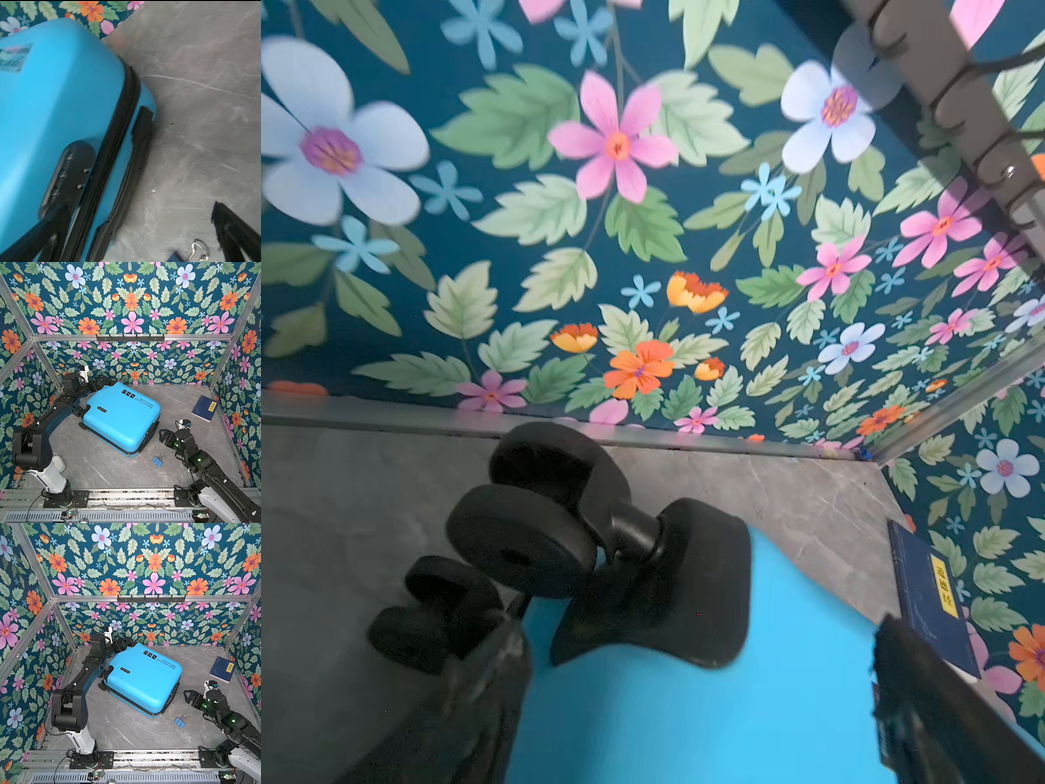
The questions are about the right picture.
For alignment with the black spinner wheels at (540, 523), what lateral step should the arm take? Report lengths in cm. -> 5.8 cm to the left
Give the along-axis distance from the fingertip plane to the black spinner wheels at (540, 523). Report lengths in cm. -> 6.0 cm
